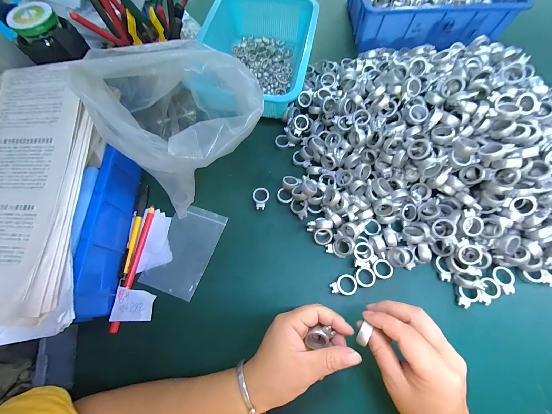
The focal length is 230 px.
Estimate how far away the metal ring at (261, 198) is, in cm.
35.9
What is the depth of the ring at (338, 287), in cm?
30.8
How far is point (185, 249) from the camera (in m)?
0.336
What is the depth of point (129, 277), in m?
0.326
